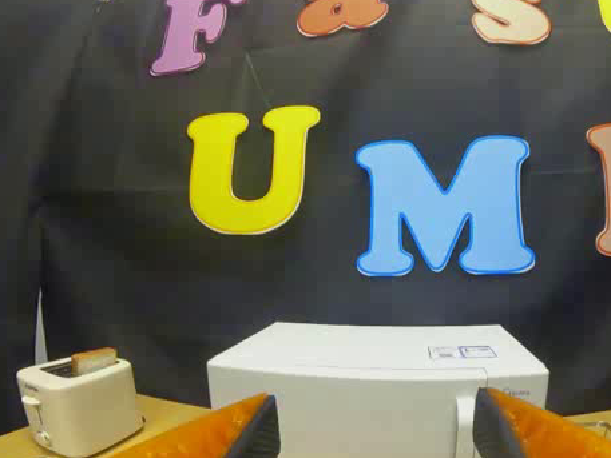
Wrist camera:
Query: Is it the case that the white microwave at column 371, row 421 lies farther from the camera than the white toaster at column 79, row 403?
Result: no
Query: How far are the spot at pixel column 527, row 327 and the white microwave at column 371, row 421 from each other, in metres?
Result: ~0.433 m
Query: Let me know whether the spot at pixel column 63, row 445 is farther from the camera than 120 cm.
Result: no
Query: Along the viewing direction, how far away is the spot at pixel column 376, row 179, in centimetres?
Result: ~84.8 cm
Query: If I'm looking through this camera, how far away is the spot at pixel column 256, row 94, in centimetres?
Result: ~96.8 cm
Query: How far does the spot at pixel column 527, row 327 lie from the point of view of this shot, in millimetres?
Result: ~714 mm
